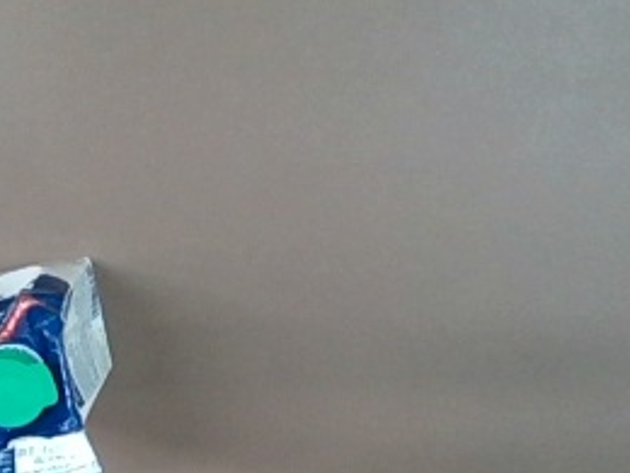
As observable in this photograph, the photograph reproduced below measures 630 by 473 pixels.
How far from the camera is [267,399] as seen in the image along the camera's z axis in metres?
0.581

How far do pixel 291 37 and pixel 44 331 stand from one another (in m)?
0.265

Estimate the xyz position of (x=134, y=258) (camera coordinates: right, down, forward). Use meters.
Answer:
(-0.108, 0.013, 0.555)

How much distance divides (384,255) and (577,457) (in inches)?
7.25

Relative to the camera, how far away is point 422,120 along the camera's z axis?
0.581 m

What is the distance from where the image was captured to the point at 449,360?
1.971 ft

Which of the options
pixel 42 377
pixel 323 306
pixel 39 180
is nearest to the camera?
pixel 42 377

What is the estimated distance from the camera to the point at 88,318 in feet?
1.670

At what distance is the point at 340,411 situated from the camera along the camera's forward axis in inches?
23.25

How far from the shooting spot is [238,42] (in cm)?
55.4

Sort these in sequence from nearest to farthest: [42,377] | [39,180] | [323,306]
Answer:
1. [42,377]
2. [39,180]
3. [323,306]

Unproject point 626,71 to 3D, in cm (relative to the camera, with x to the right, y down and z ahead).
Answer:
(18.1, -9.6, 60.2)

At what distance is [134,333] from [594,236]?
0.943 ft

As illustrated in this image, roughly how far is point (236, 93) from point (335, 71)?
60 mm

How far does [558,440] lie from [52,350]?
1.228 ft

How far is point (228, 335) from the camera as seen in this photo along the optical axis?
0.572 meters

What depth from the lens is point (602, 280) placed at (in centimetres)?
61.5

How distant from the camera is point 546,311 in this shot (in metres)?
0.610

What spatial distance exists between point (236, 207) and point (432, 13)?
160 millimetres

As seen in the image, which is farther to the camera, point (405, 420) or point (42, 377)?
point (405, 420)

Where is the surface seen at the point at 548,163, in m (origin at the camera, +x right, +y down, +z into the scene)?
(0.137, -0.042, 0.599)

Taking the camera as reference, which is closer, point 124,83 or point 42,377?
point 42,377

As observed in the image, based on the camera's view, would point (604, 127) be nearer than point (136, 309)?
No
